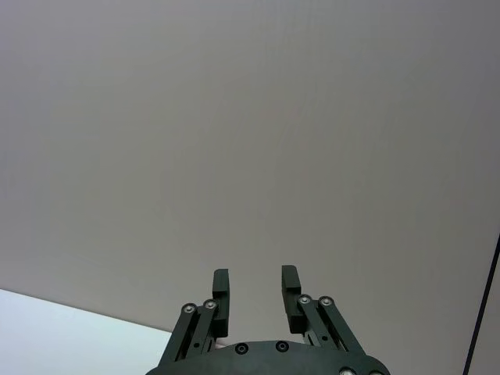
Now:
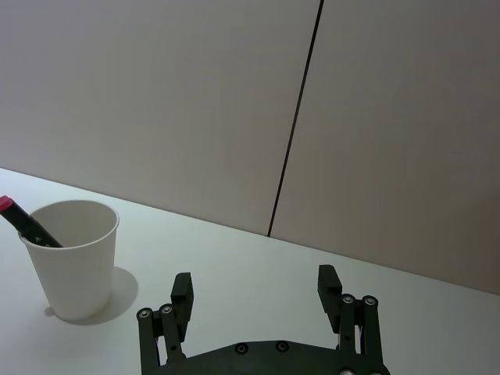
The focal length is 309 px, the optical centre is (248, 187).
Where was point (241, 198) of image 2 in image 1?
[409, 348]
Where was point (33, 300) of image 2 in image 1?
out of view
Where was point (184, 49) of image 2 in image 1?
[327, 148]
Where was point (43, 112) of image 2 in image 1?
[123, 237]
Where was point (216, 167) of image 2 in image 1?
[370, 304]
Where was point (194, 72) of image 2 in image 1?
[341, 176]
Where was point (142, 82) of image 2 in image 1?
[263, 194]
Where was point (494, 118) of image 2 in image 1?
out of view
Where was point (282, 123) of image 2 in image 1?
[483, 239]
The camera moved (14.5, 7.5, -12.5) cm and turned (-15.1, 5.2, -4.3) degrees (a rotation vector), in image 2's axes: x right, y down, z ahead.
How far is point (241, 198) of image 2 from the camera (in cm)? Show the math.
Same point in image 1: (409, 348)
Lens distortion: small
With the camera's turn undone = (409, 348) rotated by (15.1, -5.2, 4.3) degrees = (354, 260)
Disparity in x = 354 - 241 = 113 px
Pixels from centre = 354 - 248 = 106 px
Depth = (focal length * move right - pixels from centre * move ahead) / disparity = (309 * 14.5 - 106 * (-12.5)) / 113 = (4480.5 - (-1325)) / 113 = 5805.5 / 113 = 51.4 cm
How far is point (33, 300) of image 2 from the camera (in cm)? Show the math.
Same point in image 1: out of view, so can't triangulate
Depth: about 35.3 cm
